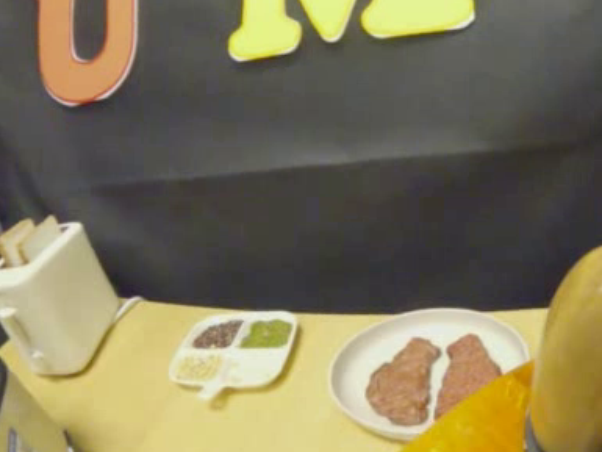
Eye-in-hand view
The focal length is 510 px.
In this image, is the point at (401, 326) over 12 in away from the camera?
yes
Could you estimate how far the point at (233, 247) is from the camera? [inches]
32.0 in
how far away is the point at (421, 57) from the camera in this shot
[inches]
24.1 in
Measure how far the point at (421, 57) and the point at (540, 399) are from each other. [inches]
23.8 in
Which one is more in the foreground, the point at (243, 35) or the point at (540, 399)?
the point at (540, 399)
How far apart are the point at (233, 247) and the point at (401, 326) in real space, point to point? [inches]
13.6 in
